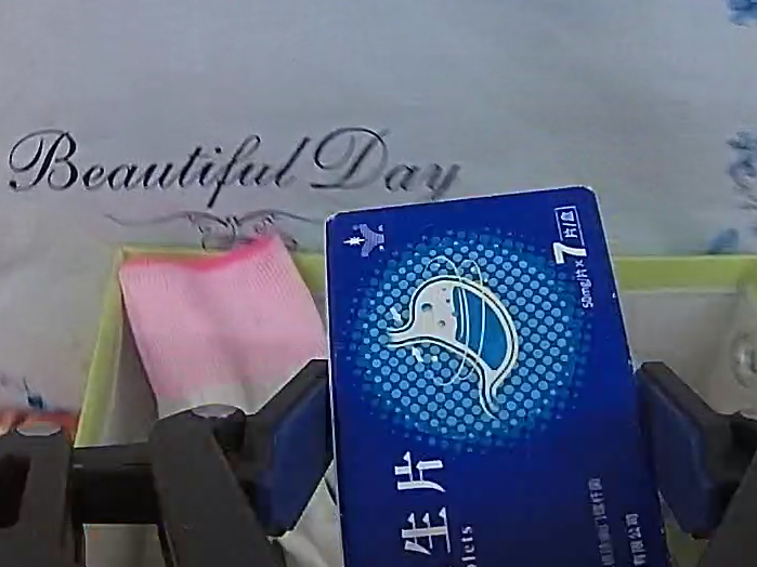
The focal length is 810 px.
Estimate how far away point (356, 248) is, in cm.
15.2
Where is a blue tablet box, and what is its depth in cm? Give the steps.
Position in the image: (495, 472)
Edges: (335, 431), (636, 398)
Span in the image = √((636 - 335)² + (431 - 398)²) = 303 px
True span ≈ 5.3 cm
Depth = focal length · true span / span in the image = 810 · 5.3 / 303 = 14.2 cm
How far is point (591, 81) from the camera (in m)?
0.301
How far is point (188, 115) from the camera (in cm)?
27.3
